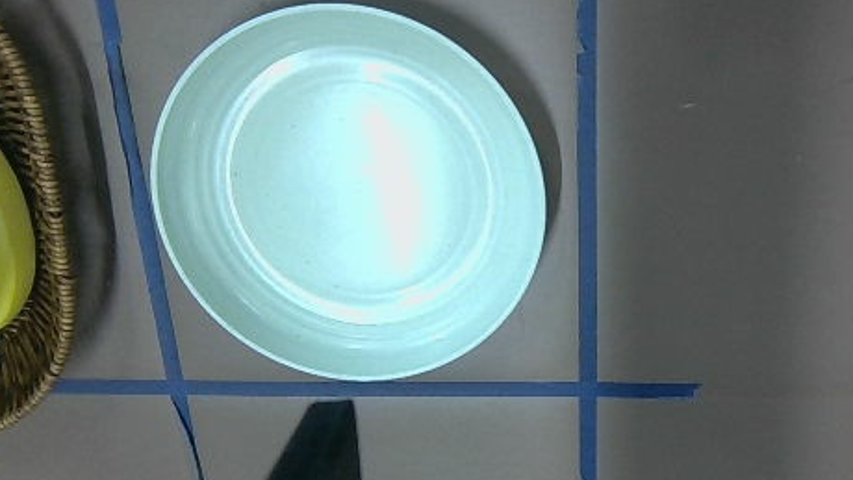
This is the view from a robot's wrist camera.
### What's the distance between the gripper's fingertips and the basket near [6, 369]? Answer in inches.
about 17.6 in

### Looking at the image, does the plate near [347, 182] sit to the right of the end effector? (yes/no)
no

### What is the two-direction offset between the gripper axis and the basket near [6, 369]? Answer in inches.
left: 12.6 in, down: 4.5 in

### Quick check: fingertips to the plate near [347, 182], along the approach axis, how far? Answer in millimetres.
about 288 mm

